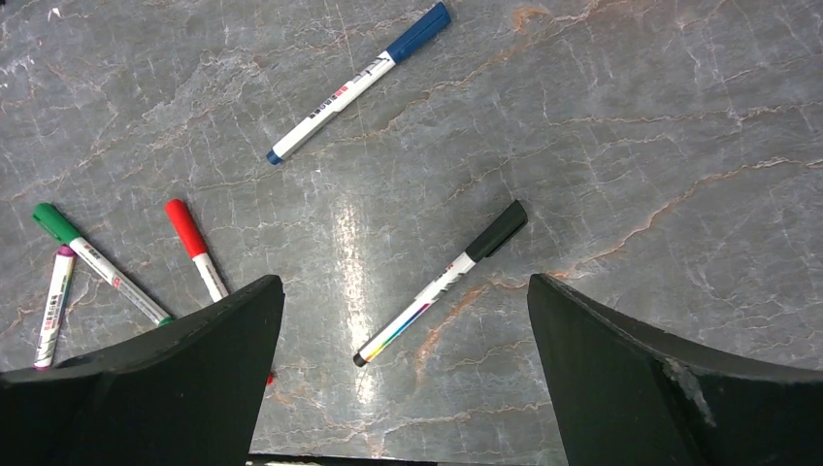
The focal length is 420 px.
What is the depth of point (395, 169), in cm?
25.8
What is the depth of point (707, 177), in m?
0.222
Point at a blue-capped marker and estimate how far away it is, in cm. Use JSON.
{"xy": [298, 136], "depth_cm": 26.0}
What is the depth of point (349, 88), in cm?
25.0
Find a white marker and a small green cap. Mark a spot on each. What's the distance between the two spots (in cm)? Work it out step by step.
White marker: pixel (512, 218), depth: about 23.6 cm
Small green cap: pixel (47, 216), depth: about 30.8 cm
Gap in the image plane: about 32.7 cm
Depth gap = 30.8 - 23.6 = 7.2 cm
Total distance = sqrt(gap in the image plane^2 + depth gap^2) = sqrt(32.7^2 + 7.2^2) = 33.5 cm
